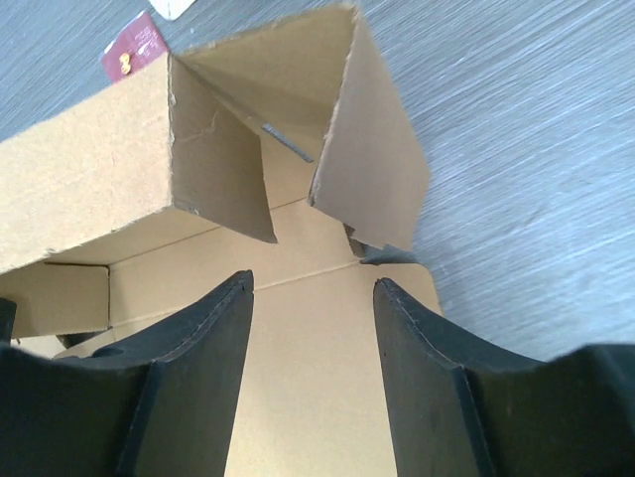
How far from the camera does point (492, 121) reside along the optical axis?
263 millimetres

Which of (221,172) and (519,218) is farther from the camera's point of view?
(519,218)

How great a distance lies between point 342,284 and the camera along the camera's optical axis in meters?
0.30

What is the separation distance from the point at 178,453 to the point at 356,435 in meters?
0.25

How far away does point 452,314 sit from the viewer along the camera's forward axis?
0.888 ft

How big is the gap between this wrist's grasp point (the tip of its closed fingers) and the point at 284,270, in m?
0.17

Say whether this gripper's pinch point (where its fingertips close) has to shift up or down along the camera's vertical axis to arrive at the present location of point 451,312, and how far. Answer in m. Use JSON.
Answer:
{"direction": "down", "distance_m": 0.034}

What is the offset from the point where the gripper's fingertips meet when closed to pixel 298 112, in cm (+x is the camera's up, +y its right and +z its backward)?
(7.3, -0.6, -2.0)

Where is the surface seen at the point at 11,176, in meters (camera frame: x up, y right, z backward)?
(0.027, -0.136, -0.170)

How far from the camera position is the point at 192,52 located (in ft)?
0.42

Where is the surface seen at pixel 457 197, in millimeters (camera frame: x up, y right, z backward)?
(28, 97, -271)

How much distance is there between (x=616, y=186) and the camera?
9.40 inches

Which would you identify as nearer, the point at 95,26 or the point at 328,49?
the point at 328,49

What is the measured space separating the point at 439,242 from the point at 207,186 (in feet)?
0.60

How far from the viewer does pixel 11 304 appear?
0.29 metres

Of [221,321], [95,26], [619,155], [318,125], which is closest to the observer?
[221,321]

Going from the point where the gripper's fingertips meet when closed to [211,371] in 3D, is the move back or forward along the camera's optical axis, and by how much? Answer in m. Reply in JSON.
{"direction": "back", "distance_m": 0.052}

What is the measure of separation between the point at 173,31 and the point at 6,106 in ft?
0.77

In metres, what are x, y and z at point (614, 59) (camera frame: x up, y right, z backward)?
(0.111, 0.184, -0.240)

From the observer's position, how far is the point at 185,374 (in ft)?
0.26

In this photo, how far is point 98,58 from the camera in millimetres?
386

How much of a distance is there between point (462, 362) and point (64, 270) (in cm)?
36.3

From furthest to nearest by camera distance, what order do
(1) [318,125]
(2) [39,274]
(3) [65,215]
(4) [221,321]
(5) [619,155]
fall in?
(2) [39,274]
(5) [619,155]
(1) [318,125]
(3) [65,215]
(4) [221,321]

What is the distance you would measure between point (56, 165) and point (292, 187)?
0.538 ft

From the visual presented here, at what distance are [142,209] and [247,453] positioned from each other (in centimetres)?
27.4

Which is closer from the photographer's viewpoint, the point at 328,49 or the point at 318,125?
the point at 328,49

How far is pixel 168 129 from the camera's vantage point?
125mm
